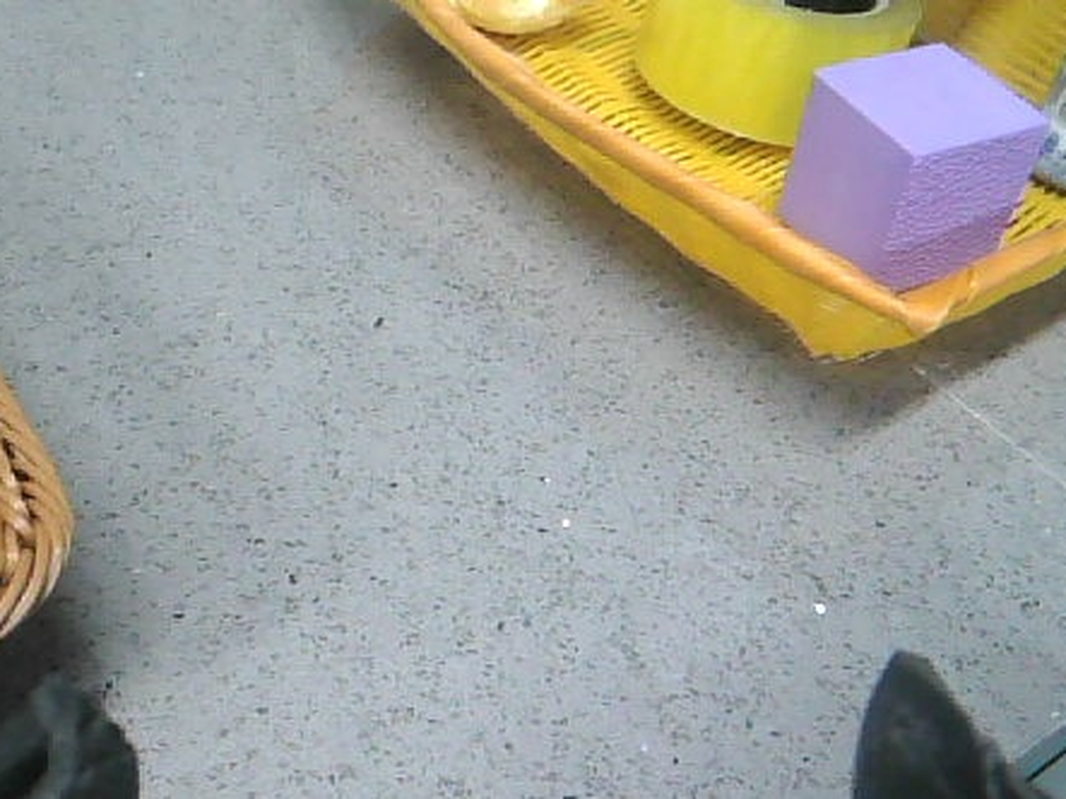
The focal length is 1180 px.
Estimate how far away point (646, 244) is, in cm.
45.8
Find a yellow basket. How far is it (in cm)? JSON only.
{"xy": [699, 181], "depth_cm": 37.7}
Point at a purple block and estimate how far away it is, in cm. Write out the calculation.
Position in the image: (918, 150)
Edges: (806, 113), (1011, 211)
Size in pixels = sqrt((1011 - 806)^2 + (211 - 113)^2) = 227 px
True size: about 8.1 cm
Distance from the camera = focal length * true size / size in pixels = 1180 * 8.1 / 227 = 42.1 cm
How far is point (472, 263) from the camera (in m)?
0.443
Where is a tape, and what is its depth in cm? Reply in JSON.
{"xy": [735, 61], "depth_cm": 46.6}
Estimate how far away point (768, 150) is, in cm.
49.9
